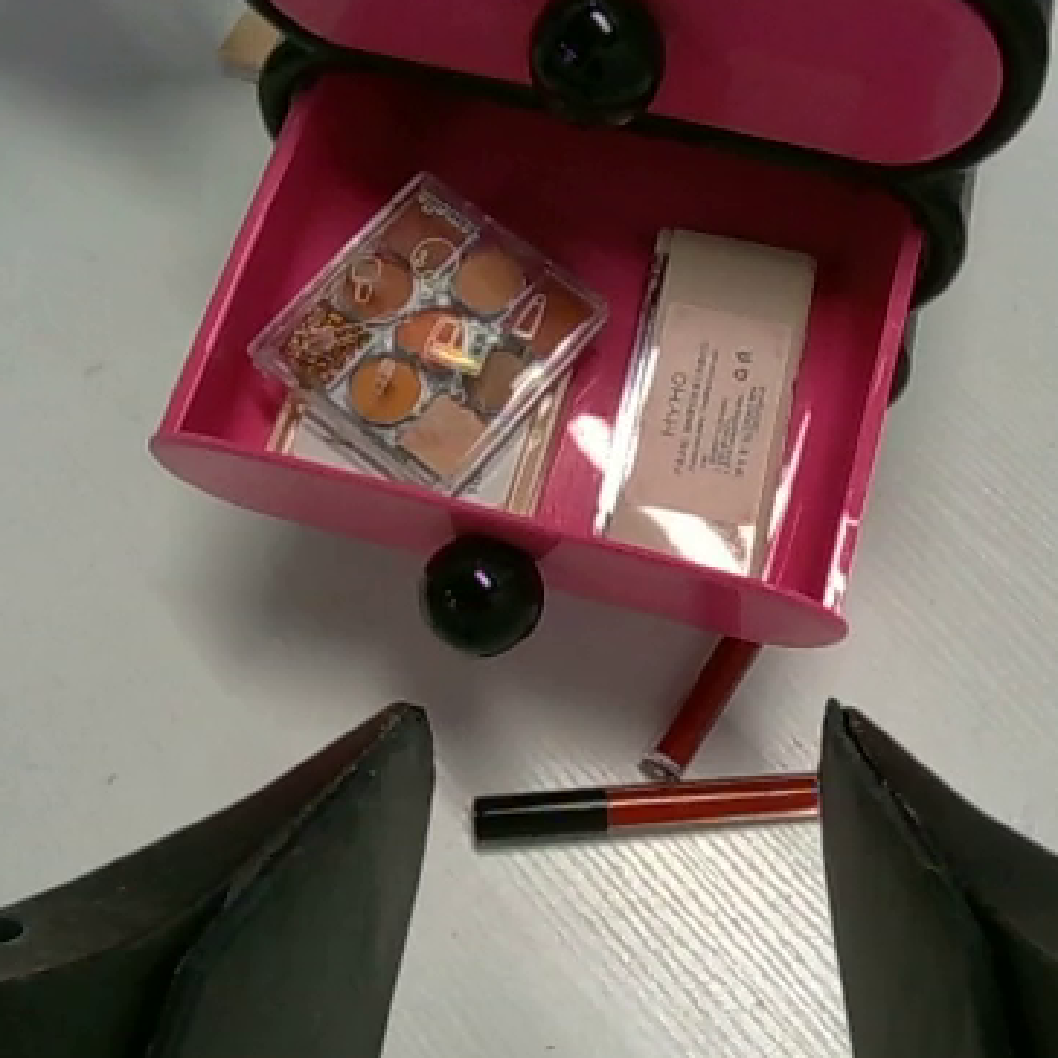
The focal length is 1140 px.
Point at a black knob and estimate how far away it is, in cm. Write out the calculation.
Pixel: (597, 45)
Edge pixels: (530, 53), (664, 53)
Size in pixels = 664 − 530 = 134 px
Actual size ≈ 2.9 cm
Distance from the camera = focal length × actual size ÷ size in pixels = 1140 × 2.9 ÷ 134 = 24.7 cm
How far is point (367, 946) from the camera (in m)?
0.120
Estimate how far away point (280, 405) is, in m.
0.303
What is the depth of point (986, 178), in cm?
44.6
